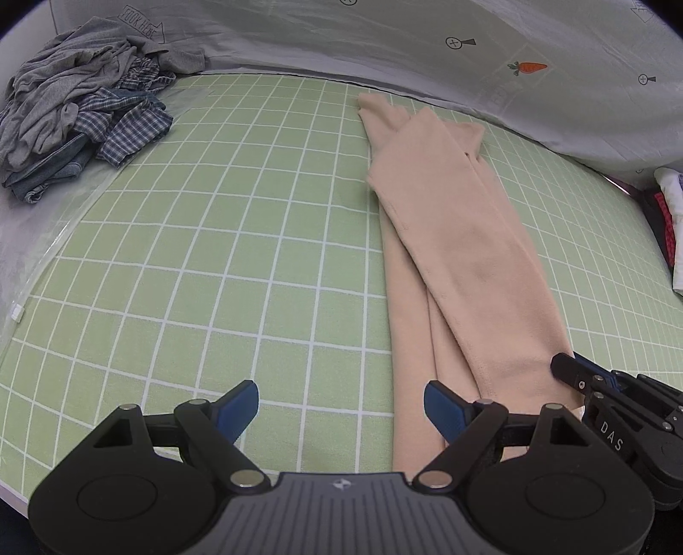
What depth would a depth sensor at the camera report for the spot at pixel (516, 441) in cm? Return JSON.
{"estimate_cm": 8.6}

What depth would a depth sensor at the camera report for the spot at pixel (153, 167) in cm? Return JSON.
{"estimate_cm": 29.4}

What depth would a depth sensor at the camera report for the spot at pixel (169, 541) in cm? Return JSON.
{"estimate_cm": 3.8}

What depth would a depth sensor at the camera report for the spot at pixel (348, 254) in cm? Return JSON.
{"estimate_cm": 27.3}

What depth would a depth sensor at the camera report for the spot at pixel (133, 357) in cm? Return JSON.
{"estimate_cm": 20.0}

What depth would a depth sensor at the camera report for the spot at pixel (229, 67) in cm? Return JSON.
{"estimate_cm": 43.4}

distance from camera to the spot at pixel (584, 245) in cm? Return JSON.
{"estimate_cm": 36.2}

